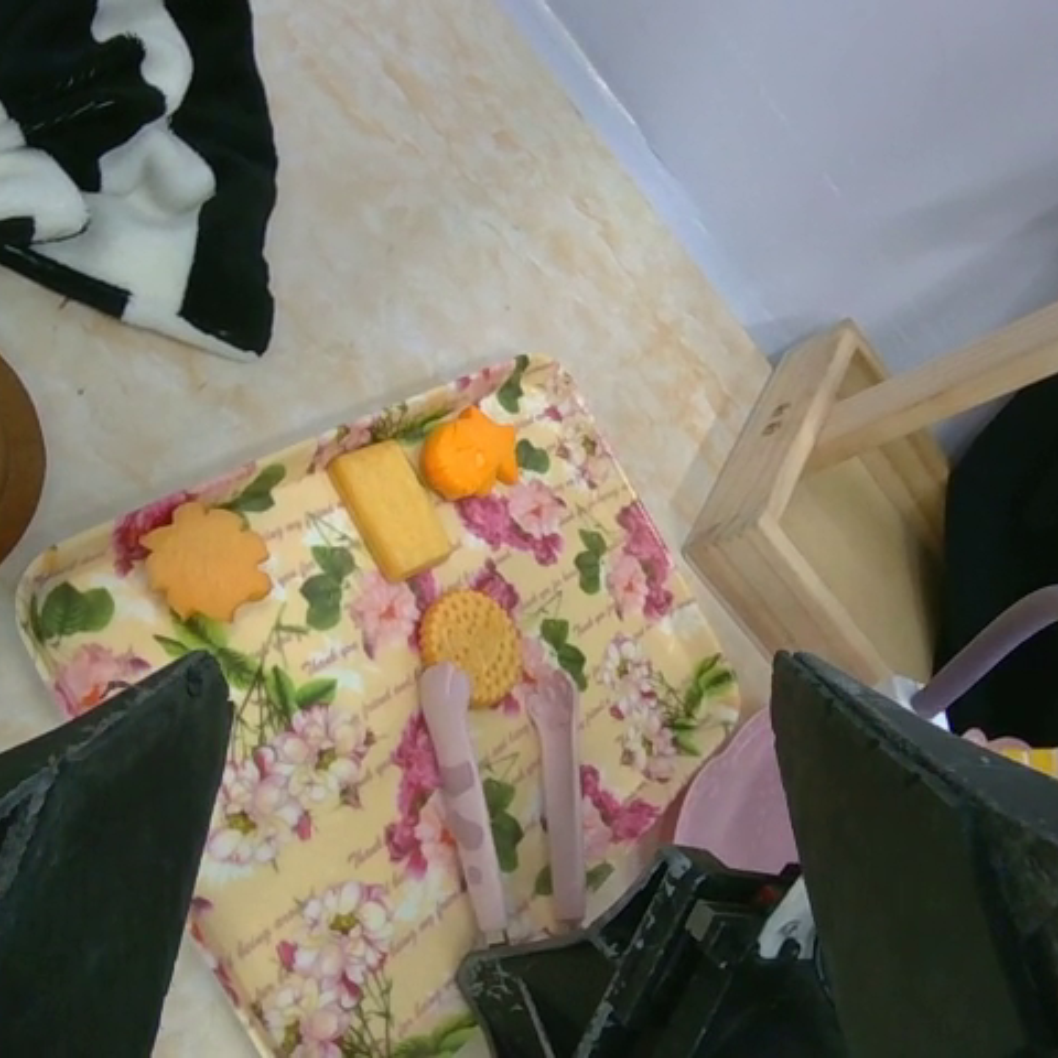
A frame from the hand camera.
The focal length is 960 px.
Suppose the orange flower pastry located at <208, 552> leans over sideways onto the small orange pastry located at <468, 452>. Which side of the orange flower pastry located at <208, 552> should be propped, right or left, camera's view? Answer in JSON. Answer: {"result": "right"}
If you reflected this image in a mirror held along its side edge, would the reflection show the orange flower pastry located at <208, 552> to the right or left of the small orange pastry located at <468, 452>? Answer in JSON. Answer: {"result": "right"}
